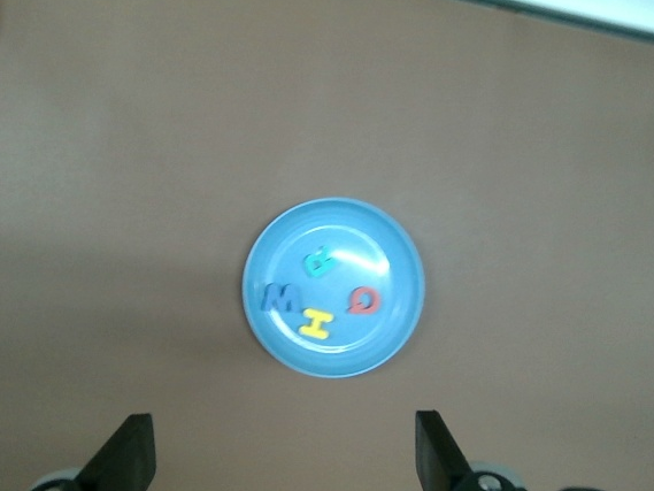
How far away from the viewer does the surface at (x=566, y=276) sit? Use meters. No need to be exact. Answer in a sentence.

The surface at (x=566, y=276) lies at roughly 0.53 m from the camera.

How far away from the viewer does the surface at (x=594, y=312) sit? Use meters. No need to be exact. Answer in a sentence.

The surface at (x=594, y=312) lies at roughly 0.53 m from the camera.

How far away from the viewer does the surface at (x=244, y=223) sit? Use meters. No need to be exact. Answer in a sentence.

The surface at (x=244, y=223) lies at roughly 0.51 m from the camera.

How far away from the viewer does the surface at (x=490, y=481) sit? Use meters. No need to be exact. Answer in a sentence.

The surface at (x=490, y=481) lies at roughly 0.10 m from the camera.

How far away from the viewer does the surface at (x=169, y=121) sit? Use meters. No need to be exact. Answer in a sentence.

The surface at (x=169, y=121) lies at roughly 0.50 m from the camera.

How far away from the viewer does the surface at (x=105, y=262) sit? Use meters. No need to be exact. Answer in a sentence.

The surface at (x=105, y=262) lies at roughly 0.50 m from the camera.

